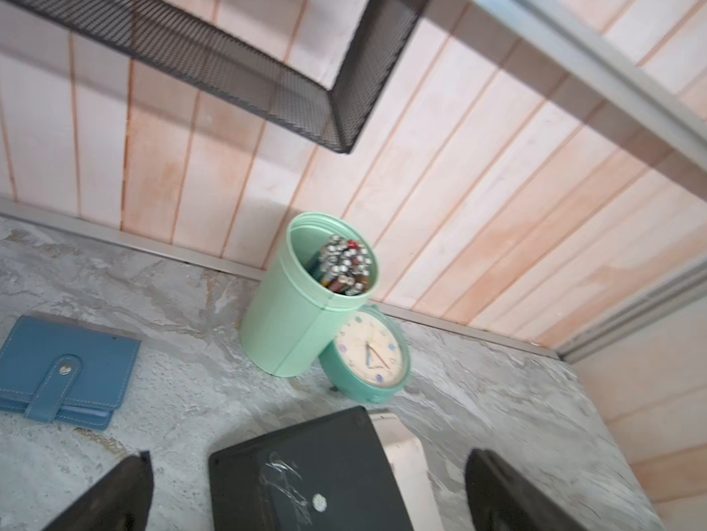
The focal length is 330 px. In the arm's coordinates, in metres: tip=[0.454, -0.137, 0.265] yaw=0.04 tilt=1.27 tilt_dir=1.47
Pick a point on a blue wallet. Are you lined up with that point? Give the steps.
Blue wallet: at (56, 371)
Spot straight below the gripper: below the picture
Error right in the picture ≈ -0.136 m
Error up in the picture ≈ 0.116 m
Picture right, in the arm's axes = (cos(yaw), sin(yaw)) = (cos(0.04), sin(0.04)) = (0.999, 0.040)
Picture up, in the arm's axes = (-sin(yaw), cos(yaw)) = (-0.040, 0.999)
Move = error right * picture right + error up * picture up = -0.136 * (0.999, 0.040) + 0.116 * (-0.040, 0.999) = (-0.141, 0.110) m
Goal = tip + move = (0.454, -0.137) + (-0.141, 0.110) = (0.313, -0.027) m
Distance to move = sqrt((-0.141)^2 + 0.110^2) = 0.179 m
Lined up (within 0.02 m)? 0.179 >= 0.02, so no
